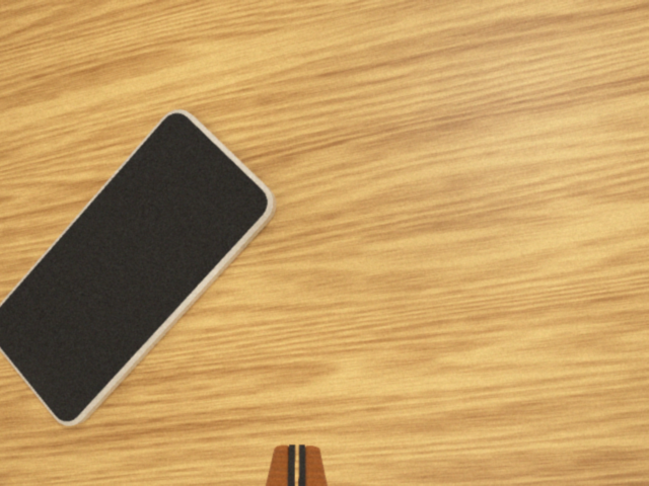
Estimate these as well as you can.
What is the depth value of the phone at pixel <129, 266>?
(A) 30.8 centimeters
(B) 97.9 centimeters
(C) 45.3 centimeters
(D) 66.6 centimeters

A

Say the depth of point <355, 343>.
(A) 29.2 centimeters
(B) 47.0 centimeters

A

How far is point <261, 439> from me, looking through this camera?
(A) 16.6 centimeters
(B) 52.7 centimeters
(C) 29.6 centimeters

C

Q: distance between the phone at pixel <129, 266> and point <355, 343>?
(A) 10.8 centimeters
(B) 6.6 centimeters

A

